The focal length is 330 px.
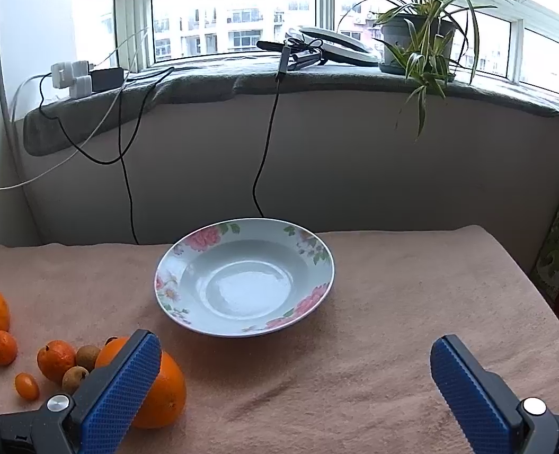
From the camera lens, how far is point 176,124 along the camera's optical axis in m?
0.47

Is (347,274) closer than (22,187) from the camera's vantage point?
Yes

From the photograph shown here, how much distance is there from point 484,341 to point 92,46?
1.21 m

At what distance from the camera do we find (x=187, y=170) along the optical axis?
0.51m

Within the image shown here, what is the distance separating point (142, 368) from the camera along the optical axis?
9.3 cm

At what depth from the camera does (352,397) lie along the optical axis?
0.22 metres

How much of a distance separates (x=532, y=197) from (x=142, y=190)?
78.6cm

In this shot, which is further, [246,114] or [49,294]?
[246,114]

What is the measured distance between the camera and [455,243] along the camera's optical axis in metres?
0.39

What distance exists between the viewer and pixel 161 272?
31.4 centimetres

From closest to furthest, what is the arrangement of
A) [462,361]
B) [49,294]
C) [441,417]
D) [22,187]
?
[462,361]
[441,417]
[49,294]
[22,187]

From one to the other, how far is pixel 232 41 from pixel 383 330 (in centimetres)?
121.7

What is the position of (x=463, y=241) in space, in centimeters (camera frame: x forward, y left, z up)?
(39.0, -24.7, -1.8)

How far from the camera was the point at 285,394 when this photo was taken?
228mm

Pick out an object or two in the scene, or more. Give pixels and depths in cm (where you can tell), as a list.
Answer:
- grey-covered windowsill (345,80): 45.1 cm
- potted green spider plant (419,33)

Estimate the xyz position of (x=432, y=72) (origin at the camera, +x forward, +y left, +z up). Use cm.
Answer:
(34.6, -18.9, 19.8)

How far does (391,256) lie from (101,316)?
336 mm

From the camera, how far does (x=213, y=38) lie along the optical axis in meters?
1.11
